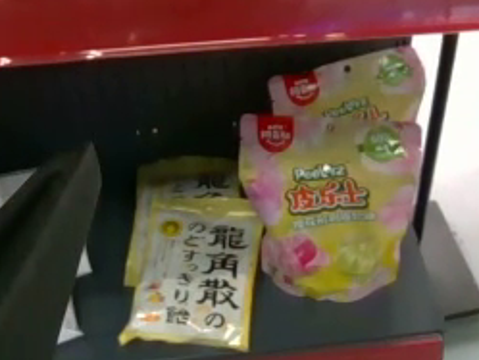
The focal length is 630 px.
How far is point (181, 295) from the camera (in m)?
0.680
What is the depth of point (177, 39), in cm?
34.3
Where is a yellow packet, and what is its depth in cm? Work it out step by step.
Position in the image: (199, 276)
Endpoints: (145, 267), (252, 279)
Size in the image = sqrt((252 - 145)**2 + (279 - 267)**2) = 108 px
True size ~ 12.0 cm
Distance from the camera = focal length * true size / size in the image = 630 * 12.0 / 108 = 70.0 cm
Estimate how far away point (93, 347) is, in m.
0.659
